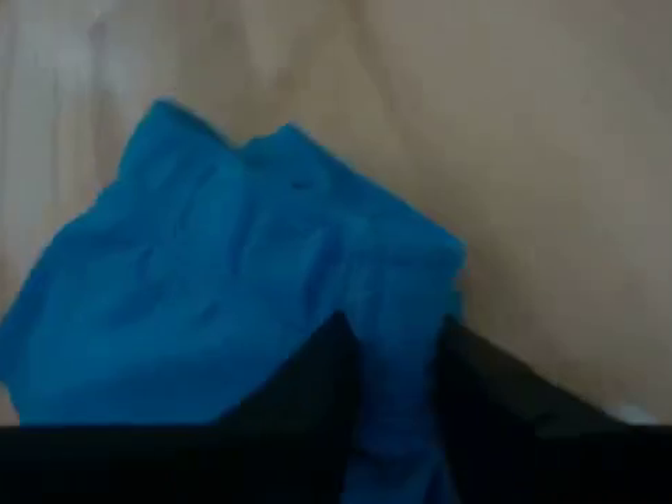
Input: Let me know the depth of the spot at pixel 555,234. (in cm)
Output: ~12.6 centimeters
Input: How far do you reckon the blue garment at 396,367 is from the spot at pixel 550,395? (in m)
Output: ~0.039 meters
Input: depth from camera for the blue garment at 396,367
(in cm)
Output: ~9.9 centimeters
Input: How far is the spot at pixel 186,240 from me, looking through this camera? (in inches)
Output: ~5.1 inches
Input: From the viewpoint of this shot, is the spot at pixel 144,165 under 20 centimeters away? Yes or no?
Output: yes
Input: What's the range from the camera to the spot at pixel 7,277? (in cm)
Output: ~22.9 centimeters
